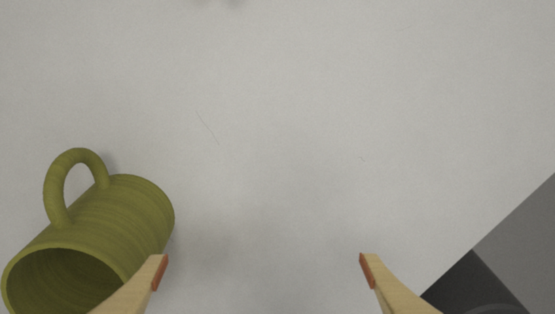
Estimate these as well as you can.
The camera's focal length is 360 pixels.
Input: Is the spot at pixel x=308, y=189 nearer than 20 centimetres to the camera or not?
Output: No
Input: Estimate the camera's range to the mug @ x=94, y=227. [centimeters]
Output: 20.5
Input: I'd like to know the distance between the spot at pixel x=308, y=189 and the mug @ x=94, y=227. [centimeters]
Output: 15.1
Input: Estimate depth: the spot at pixel x=192, y=87. [centimeters]
Output: 25.2
